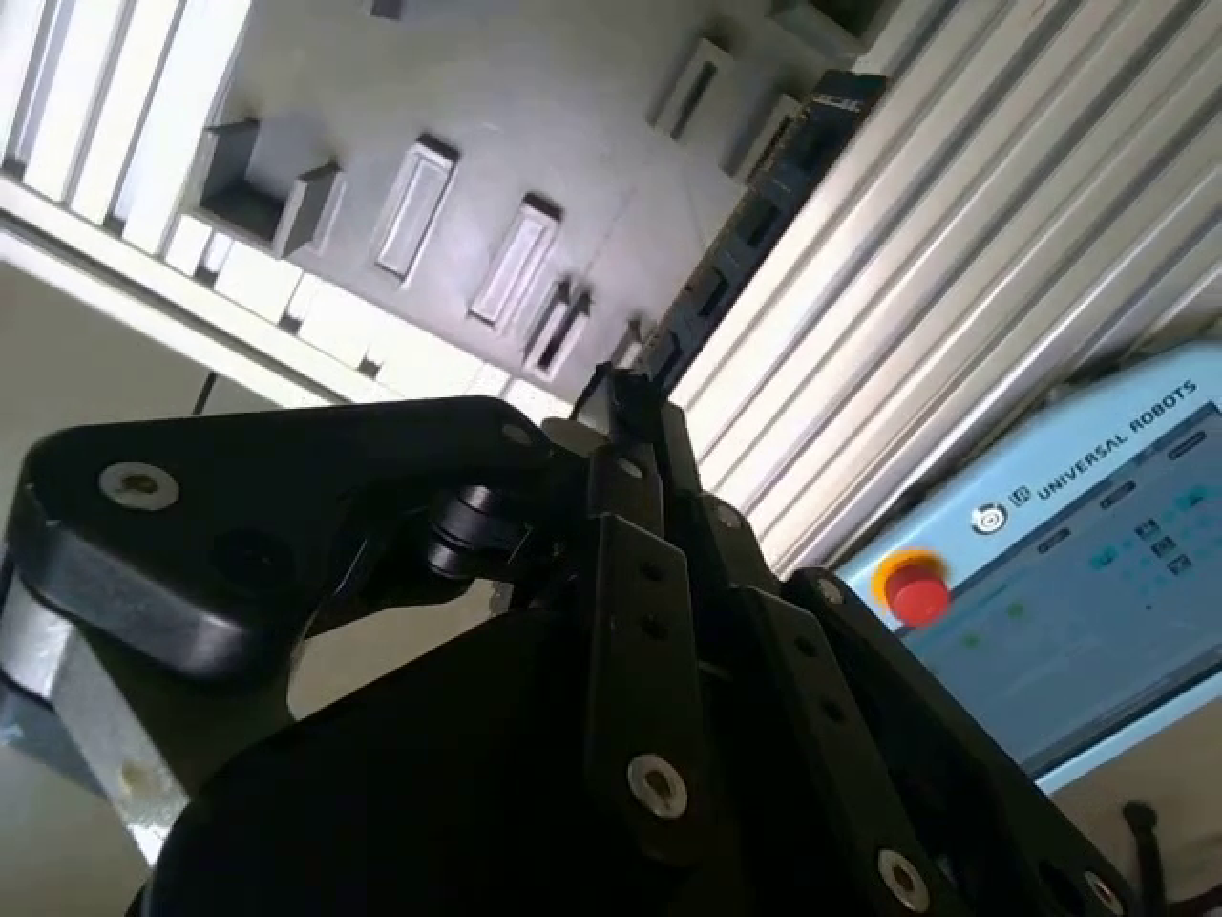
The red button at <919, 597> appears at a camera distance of 36.2 centimetres.
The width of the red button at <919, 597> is 2.7 centimetres.
